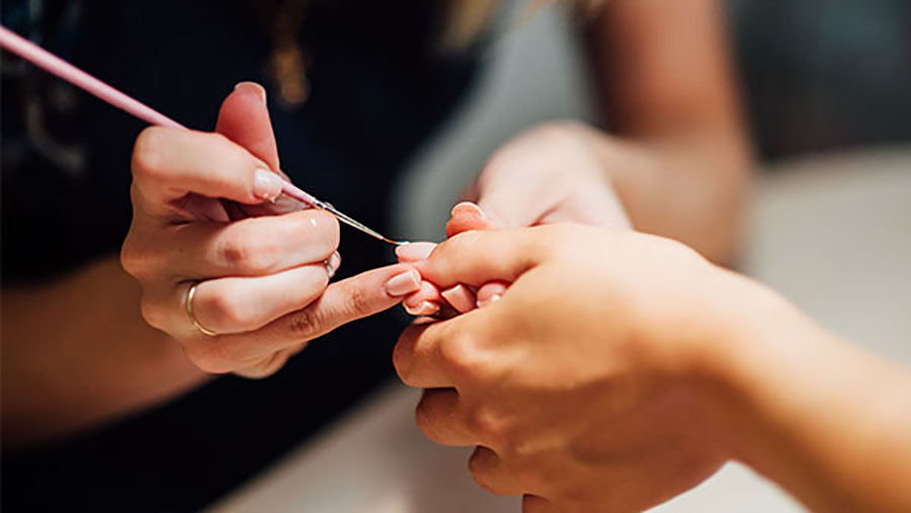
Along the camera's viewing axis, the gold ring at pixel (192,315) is 44.5 centimetres out.
